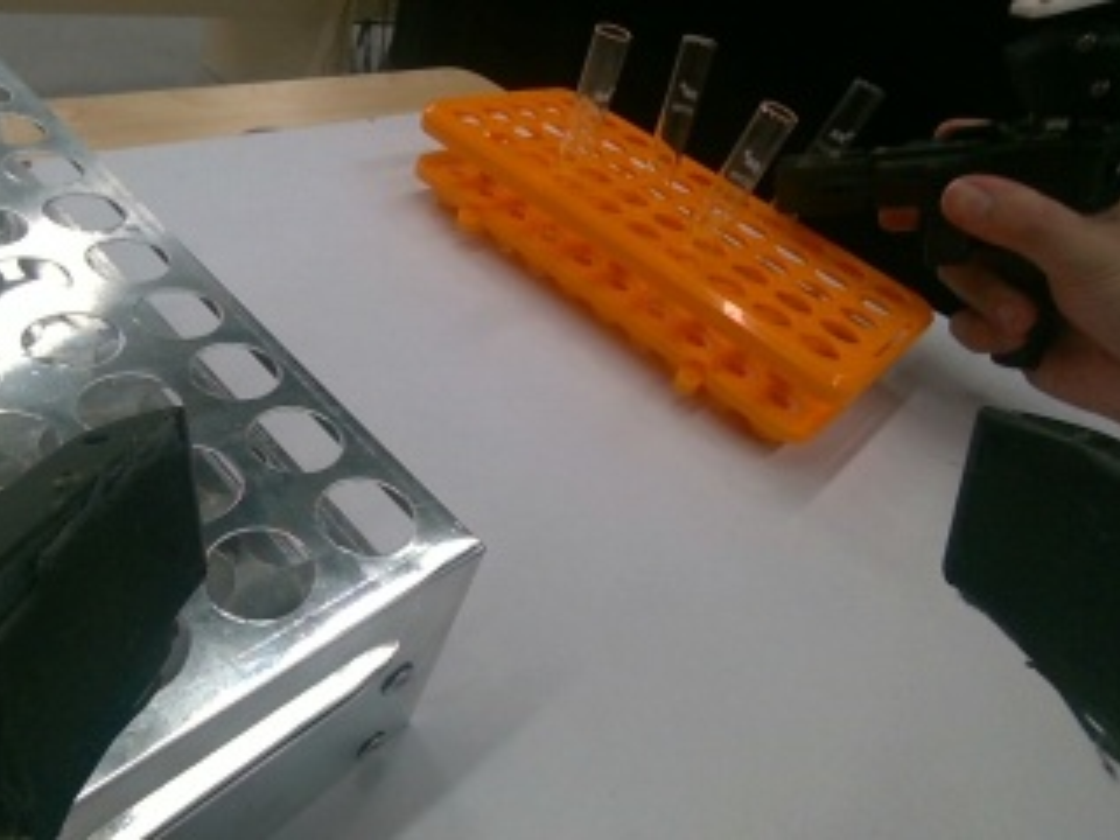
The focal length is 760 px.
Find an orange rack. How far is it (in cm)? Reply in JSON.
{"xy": [768, 316], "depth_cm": 31.2}
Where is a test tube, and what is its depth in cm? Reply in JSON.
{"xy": [698, 47], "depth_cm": 33.1}
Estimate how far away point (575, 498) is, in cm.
26.8
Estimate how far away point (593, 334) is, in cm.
35.1
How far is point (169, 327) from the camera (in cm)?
16.8
